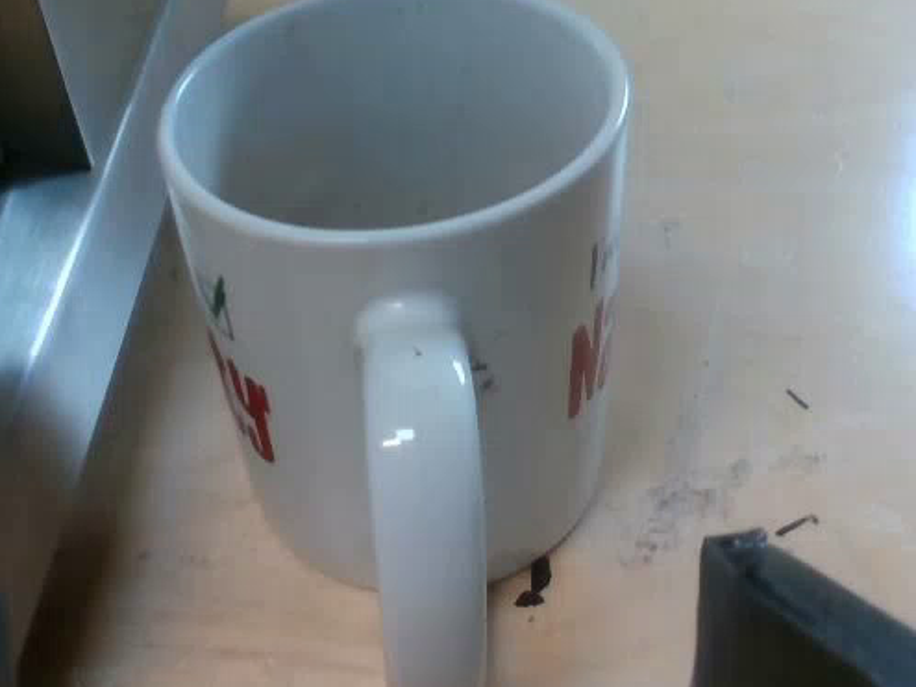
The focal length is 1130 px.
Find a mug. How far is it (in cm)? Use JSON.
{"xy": [509, 324], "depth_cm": 18.6}
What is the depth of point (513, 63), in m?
0.22
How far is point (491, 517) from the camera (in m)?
0.22
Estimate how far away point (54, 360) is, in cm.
23.2
